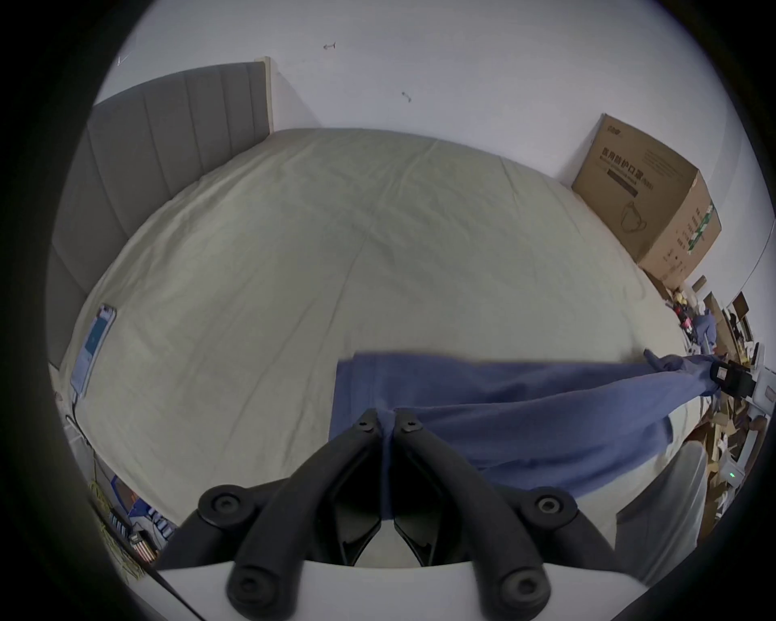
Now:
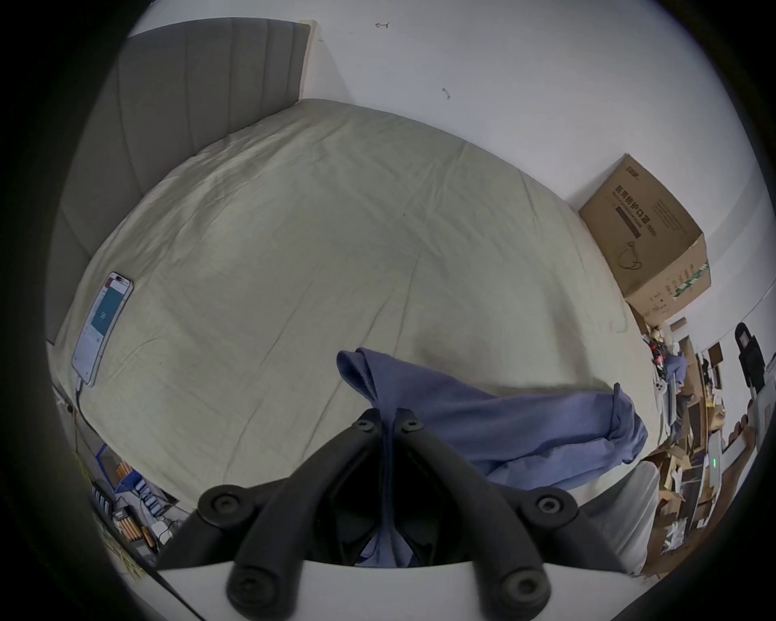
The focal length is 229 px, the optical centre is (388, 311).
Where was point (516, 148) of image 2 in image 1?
[489, 136]
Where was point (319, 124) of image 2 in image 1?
[283, 151]
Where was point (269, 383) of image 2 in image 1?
[201, 387]
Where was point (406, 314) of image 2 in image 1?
[341, 307]
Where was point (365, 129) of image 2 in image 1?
[327, 146]
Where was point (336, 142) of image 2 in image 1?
[294, 163]
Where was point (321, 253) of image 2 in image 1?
[260, 262]
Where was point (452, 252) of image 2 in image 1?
[404, 238]
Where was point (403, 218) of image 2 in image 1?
[350, 216]
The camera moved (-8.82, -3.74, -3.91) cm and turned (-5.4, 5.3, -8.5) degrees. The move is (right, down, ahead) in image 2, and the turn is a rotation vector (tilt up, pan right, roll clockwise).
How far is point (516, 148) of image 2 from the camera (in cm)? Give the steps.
Match in image 1: (489, 136)
Lens distortion: too large to triangulate
Estimated depth ≈ 76.4 cm
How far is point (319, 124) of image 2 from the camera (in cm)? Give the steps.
Match in image 1: (283, 151)
Lens distortion: too large to triangulate
Estimated depth ≈ 49.4 cm
